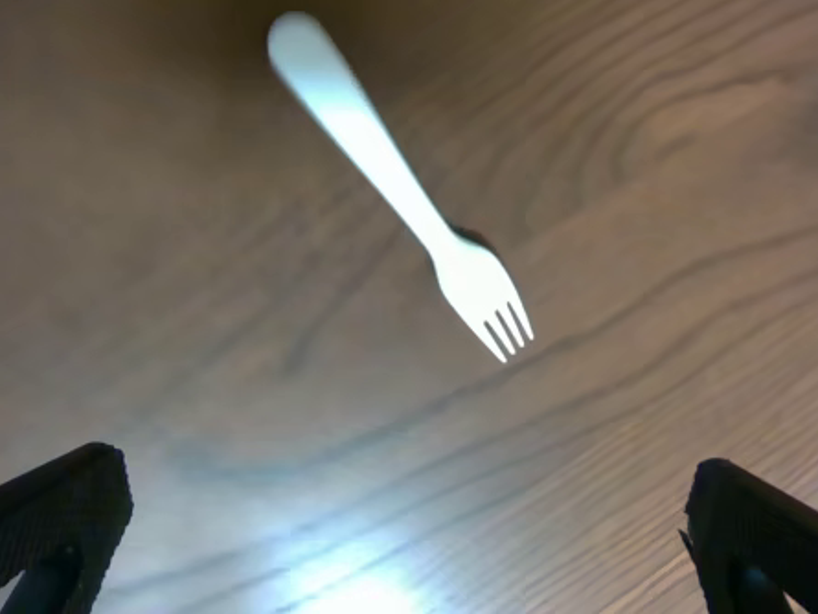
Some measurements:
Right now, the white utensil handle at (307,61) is 0.185 m from the gripper tips.
